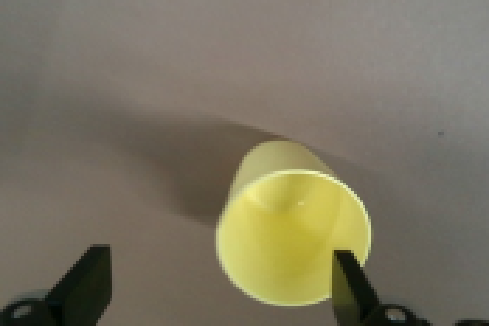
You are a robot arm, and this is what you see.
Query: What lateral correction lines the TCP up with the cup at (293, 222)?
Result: Right by 42 millimetres
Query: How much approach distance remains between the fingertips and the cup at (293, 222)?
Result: 99 millimetres
